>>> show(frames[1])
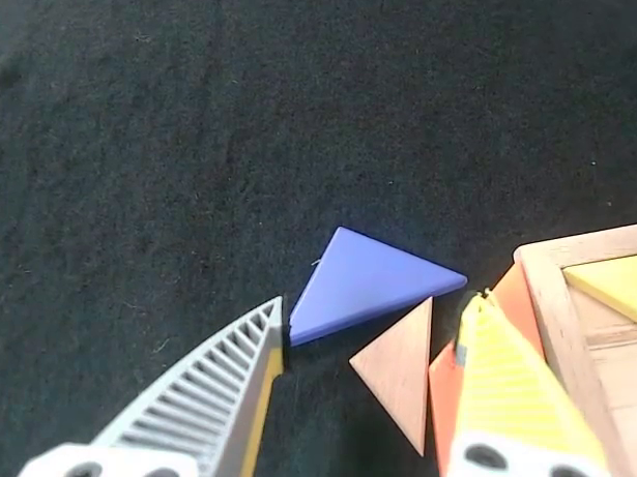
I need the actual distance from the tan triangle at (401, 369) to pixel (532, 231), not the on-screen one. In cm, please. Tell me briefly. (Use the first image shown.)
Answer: Estimated: 7.3 centimeters.
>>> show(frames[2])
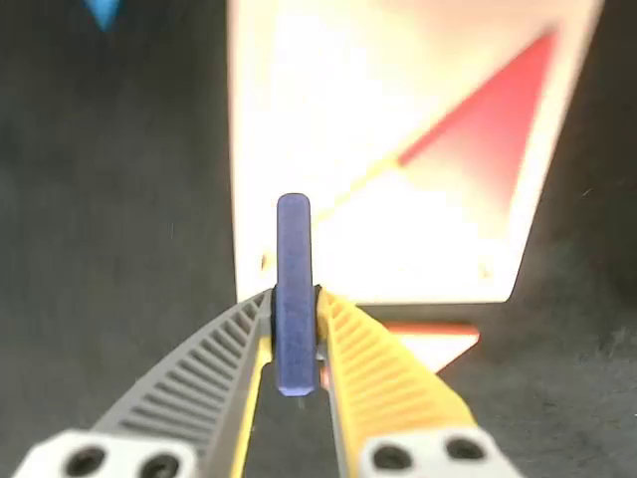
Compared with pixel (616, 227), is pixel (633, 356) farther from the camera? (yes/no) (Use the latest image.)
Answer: Yes.
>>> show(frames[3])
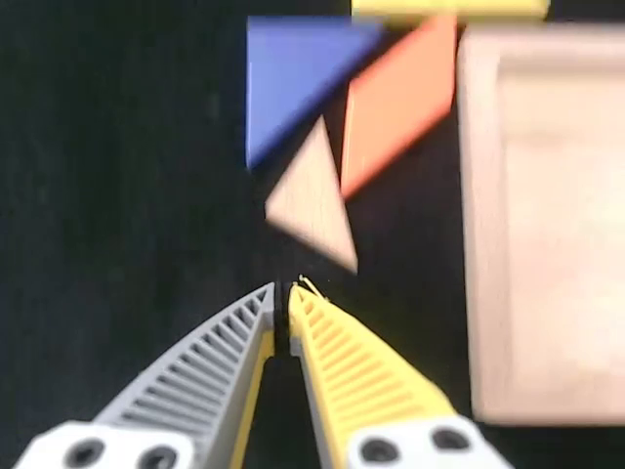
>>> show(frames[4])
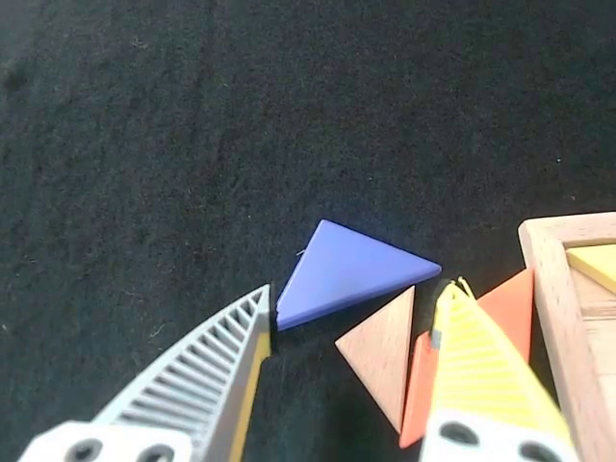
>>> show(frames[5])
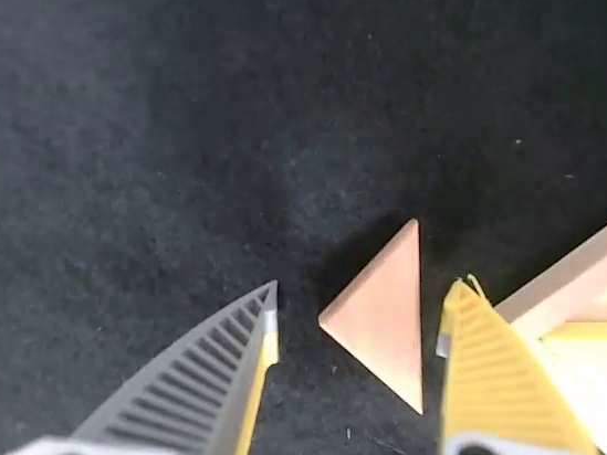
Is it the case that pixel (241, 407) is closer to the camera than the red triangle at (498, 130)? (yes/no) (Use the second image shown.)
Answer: Yes.
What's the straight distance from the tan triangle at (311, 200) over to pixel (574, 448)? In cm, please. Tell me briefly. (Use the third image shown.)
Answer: Around 11.4 centimeters, point to point.
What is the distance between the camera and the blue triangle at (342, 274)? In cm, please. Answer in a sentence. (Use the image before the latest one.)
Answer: It's roughly 15.8 centimeters from the lens.
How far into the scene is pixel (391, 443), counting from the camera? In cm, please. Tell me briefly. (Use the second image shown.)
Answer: 7.5 centimeters.
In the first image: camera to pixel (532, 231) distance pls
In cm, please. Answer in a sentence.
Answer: I'd estimate 17.1 centimeters.
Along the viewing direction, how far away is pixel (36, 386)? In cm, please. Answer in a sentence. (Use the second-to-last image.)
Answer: I'd estimate 17.2 centimeters.
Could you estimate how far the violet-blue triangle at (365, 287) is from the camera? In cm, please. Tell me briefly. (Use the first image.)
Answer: Around 16.6 centimeters.
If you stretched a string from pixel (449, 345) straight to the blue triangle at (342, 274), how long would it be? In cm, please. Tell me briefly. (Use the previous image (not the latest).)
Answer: ~5.9 centimeters
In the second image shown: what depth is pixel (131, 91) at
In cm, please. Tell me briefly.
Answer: Approximately 17.7 centimeters.
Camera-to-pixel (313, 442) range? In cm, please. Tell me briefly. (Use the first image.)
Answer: Around 15.4 centimeters.
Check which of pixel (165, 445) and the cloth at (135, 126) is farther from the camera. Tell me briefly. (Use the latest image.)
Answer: The cloth at (135, 126).
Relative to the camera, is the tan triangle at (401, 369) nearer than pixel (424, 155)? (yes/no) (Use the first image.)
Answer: Yes.
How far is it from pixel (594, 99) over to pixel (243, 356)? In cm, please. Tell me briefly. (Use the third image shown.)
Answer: approx 14.8 centimeters
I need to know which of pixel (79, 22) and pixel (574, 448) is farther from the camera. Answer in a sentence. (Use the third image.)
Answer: It's pixel (79, 22).
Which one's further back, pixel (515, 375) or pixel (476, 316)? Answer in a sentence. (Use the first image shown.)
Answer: It would be pixel (476, 316).
